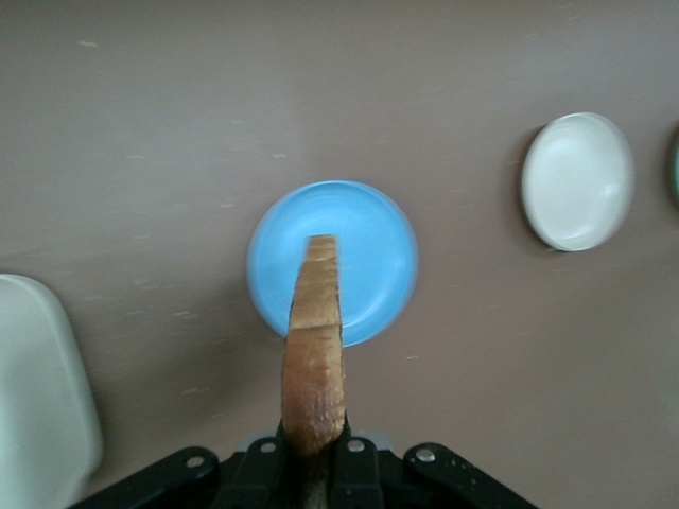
depth to the spot at pixel (x=662, y=82) (mm) ... 661
spatial distance the spot at pixel (x=123, y=366) to the spot at pixel (x=508, y=30) (mm) ... 643
estimated 3D distance, the spot at pixel (x=660, y=350) to the spot at pixel (x=180, y=196) (mm) ... 828
the spot at pixel (x=660, y=350)-the spot at pixel (x=508, y=30) closer to camera ... spot at pixel (x=508, y=30)
distance from camera to the spot at pixel (x=23, y=231) (mm) ... 398
